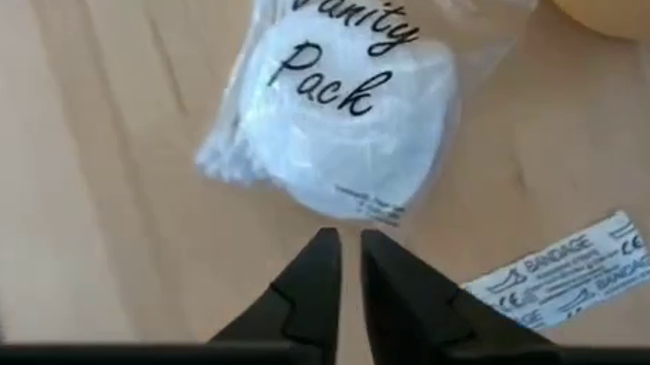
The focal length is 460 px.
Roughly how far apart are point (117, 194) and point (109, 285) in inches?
1.53

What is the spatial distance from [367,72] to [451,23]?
0.04 meters

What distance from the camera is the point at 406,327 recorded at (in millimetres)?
74

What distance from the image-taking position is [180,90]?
179 millimetres

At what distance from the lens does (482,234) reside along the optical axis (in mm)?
166

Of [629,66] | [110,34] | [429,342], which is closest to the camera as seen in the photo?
[429,342]

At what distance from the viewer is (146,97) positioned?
0.595 ft

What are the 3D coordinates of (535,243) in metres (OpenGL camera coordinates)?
(0.073, -0.021, -0.164)

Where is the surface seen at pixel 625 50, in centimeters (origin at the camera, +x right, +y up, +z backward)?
(10.0, 4.4, -15.5)

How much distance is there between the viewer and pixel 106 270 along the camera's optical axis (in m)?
0.19

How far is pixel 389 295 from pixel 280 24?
0.321 feet

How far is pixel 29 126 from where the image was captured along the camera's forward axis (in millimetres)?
190

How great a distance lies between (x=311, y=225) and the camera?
0.577ft

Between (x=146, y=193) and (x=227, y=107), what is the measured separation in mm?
49

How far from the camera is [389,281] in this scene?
81mm

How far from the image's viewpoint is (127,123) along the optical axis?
0.18m

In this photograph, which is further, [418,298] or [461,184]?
[461,184]

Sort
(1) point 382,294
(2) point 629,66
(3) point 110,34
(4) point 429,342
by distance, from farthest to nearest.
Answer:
(3) point 110,34, (2) point 629,66, (1) point 382,294, (4) point 429,342

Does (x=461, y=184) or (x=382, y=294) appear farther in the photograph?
(x=461, y=184)

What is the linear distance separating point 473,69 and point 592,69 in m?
0.04

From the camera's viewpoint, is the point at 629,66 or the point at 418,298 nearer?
the point at 418,298

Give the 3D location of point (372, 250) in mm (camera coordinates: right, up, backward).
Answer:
(9, -14, -93)
